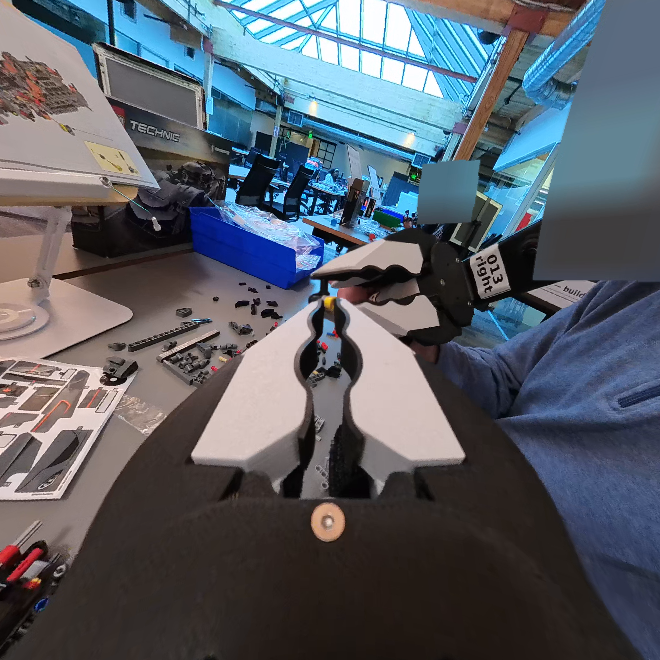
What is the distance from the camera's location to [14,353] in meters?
0.29

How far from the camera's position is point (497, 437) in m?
0.07

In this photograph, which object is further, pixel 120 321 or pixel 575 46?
pixel 575 46

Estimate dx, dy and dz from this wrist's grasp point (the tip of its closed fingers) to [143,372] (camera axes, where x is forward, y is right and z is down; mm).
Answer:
(176, -221, 66)

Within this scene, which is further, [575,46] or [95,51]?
[575,46]

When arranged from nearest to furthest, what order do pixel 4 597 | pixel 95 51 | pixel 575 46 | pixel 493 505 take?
pixel 493 505, pixel 4 597, pixel 95 51, pixel 575 46

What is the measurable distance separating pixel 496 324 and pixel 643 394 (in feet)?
13.40

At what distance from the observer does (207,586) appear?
4.2 cm

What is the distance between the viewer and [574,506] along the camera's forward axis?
21.9cm

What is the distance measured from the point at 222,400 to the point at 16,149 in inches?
14.64

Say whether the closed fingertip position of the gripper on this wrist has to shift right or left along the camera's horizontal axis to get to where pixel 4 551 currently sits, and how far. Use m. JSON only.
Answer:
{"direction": "left", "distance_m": 0.186}

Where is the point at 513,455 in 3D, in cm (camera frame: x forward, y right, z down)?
(6.4, 4.2, 2.9)

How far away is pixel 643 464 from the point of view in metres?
0.20

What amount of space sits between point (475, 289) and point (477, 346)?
115.95 inches

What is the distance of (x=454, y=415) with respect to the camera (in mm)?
73

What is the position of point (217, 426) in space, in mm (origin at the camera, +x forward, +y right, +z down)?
(71, -29, 25)

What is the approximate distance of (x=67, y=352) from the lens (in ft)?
1.05

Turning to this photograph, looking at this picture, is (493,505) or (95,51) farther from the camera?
(95,51)

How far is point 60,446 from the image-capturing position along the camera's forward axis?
0.23 metres

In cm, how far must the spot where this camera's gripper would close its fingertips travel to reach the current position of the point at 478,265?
15.9

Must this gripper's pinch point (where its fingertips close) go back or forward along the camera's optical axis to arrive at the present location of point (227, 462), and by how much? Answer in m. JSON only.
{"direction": "back", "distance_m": 0.089}

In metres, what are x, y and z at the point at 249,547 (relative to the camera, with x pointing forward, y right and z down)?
(0.046, -0.013, 0.036)

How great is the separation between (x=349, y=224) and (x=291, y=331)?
207.3 centimetres

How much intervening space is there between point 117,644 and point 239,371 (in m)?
0.06

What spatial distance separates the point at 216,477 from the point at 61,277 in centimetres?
56.3

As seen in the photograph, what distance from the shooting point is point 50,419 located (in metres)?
0.25

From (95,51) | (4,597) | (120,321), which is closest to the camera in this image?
(4,597)
